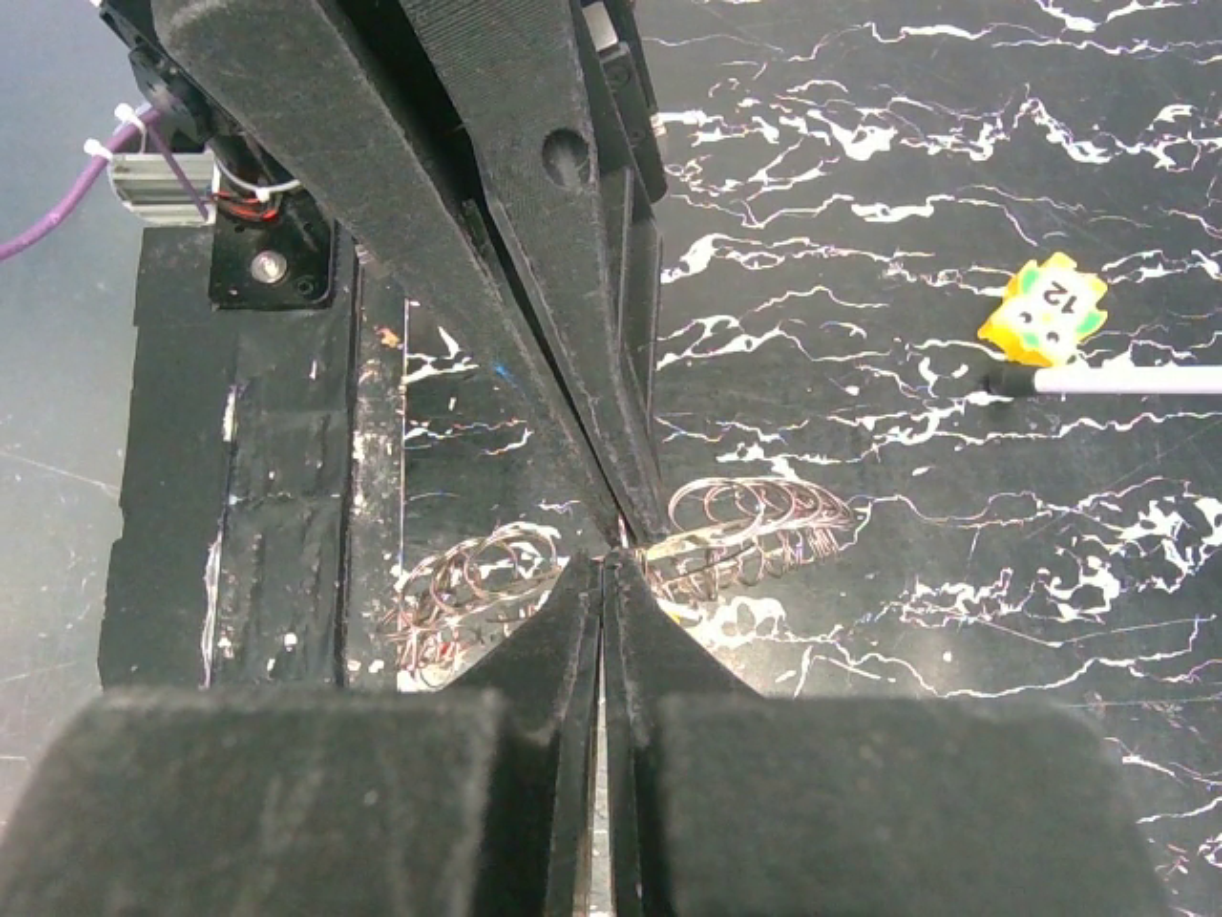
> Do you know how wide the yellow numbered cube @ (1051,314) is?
5.1 centimeters
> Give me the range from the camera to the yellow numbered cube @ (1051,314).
43.3 centimeters
